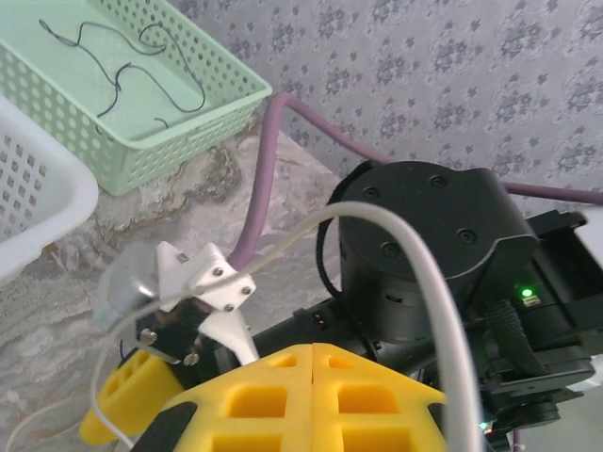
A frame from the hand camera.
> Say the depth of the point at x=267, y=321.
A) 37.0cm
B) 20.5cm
A
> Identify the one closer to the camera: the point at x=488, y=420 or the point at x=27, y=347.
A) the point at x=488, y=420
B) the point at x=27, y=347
B
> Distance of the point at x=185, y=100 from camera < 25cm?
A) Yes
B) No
B
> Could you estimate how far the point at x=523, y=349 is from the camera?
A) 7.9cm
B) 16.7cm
B
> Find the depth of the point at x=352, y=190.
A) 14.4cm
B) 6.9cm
A
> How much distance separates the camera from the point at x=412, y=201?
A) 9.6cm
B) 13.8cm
B
